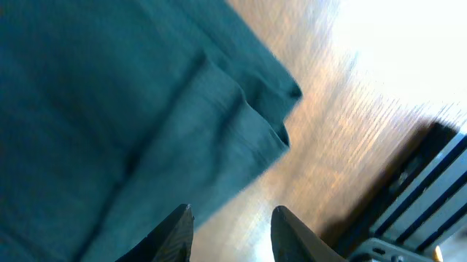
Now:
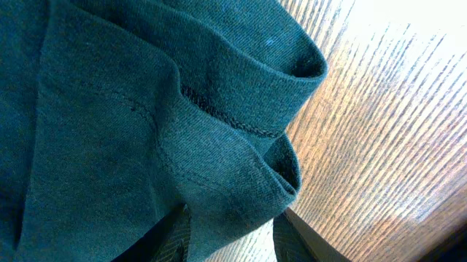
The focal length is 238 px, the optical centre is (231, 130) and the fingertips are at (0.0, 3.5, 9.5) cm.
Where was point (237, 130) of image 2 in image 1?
[266, 120]
